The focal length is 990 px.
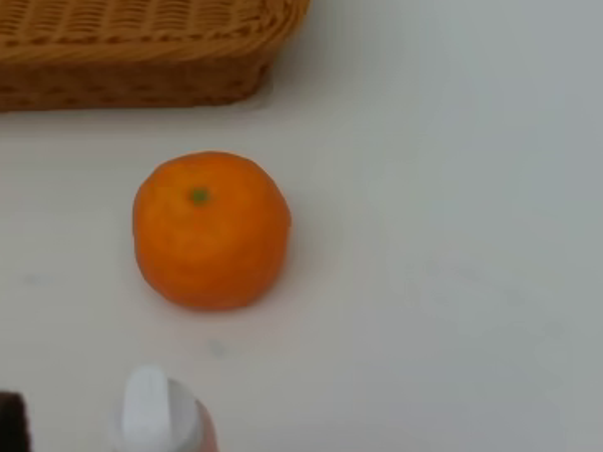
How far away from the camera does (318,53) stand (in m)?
0.580

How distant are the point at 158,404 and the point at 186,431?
13 millimetres

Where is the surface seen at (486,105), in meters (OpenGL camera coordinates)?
(0.101, 0.066, -0.540)

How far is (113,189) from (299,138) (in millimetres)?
101

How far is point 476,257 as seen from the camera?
47.6cm

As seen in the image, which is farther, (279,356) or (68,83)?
(68,83)

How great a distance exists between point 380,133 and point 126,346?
0.175 meters

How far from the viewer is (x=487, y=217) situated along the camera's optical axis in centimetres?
49.0

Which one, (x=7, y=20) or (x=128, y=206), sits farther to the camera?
(x=7, y=20)

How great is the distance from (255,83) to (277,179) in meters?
0.058

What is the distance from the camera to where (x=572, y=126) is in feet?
1.714

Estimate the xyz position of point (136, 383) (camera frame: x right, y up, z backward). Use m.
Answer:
(-0.051, -0.049, -0.319)

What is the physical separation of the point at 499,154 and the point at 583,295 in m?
0.095

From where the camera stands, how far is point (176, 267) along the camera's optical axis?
442 millimetres

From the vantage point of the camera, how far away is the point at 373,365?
0.444 m

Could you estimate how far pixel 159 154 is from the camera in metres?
0.540

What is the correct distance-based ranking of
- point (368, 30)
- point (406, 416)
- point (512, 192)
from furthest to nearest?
point (368, 30), point (512, 192), point (406, 416)

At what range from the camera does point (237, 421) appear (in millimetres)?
435

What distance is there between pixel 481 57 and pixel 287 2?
0.403 ft

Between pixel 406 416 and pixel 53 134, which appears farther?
pixel 53 134

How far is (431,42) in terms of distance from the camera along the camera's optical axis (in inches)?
22.70

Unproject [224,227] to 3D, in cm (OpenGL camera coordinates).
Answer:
(-3.4, -0.1, -44.0)

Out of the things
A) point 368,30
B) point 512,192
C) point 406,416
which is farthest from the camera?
point 368,30
